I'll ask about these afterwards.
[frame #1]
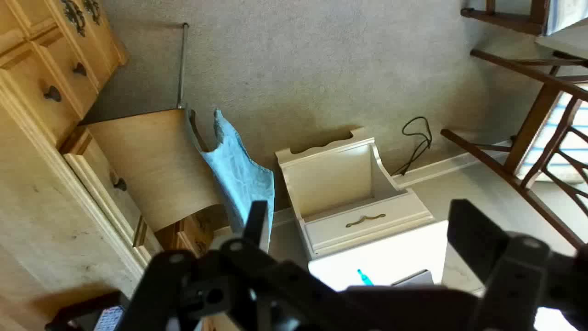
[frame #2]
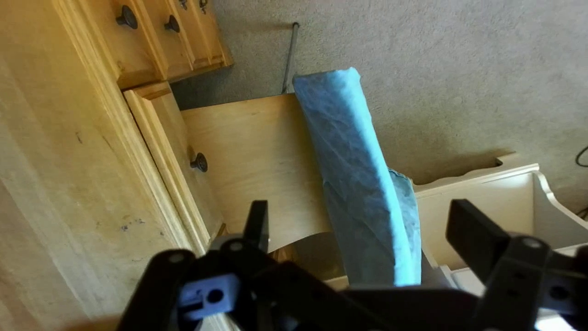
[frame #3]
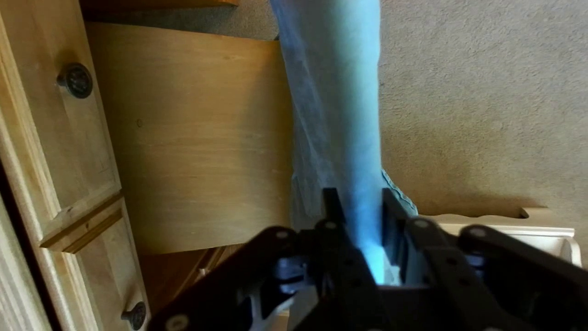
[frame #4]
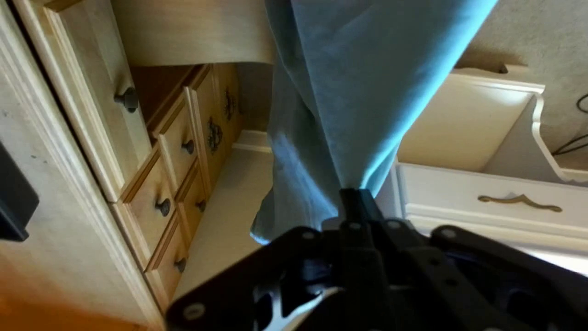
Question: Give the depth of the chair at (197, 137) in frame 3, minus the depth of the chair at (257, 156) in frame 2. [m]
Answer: -0.20 m

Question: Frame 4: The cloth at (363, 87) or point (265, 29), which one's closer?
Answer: the cloth at (363, 87)

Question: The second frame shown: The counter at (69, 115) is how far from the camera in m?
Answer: 0.40 m

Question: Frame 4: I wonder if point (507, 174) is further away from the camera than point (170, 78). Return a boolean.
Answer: true

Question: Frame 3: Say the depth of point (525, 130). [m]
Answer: 0.87 m

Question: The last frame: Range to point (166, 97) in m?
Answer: 0.66 m

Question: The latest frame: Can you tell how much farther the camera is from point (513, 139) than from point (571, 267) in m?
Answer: 0.47 m

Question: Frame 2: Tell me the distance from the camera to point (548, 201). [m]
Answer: 1.04 m

